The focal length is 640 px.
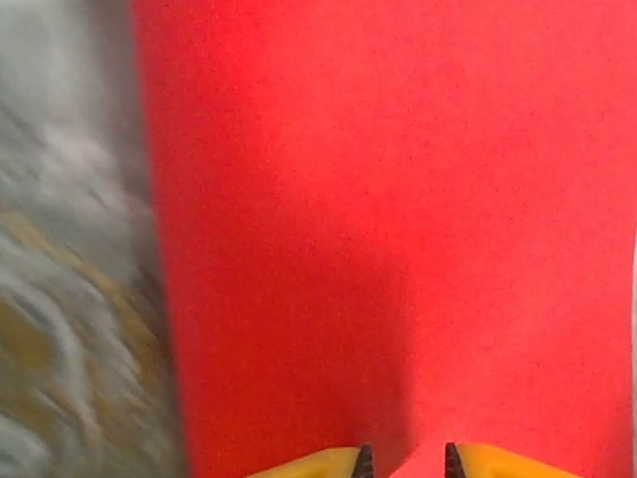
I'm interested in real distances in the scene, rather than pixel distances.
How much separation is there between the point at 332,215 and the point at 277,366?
0.021 meters

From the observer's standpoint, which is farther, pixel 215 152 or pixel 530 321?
pixel 530 321

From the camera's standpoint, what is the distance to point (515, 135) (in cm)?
9.8

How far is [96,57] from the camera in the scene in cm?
6.8

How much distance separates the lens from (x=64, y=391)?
0.072 m

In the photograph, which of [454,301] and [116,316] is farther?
[454,301]

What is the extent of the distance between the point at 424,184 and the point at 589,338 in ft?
0.174

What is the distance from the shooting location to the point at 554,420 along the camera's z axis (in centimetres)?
11.5

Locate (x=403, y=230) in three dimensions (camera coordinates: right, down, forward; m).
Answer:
(0.012, -0.001, 0.089)

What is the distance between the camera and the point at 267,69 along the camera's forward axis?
0.247ft

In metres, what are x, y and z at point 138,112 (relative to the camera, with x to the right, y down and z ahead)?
(-0.019, -0.013, 0.071)

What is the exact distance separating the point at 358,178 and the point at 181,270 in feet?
0.084

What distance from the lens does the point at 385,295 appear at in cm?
9.0

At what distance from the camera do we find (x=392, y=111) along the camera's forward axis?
0.279ft

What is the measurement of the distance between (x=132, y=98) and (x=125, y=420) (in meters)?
0.036

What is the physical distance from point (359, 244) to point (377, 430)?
0.093 ft

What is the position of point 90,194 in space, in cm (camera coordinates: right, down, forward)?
(-2.4, -0.5, 7.0)

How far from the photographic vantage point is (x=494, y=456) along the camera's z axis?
0.081 m

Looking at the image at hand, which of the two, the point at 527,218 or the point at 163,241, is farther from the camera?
the point at 527,218

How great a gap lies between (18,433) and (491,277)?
0.222ft

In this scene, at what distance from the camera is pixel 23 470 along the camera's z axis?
7.1 cm
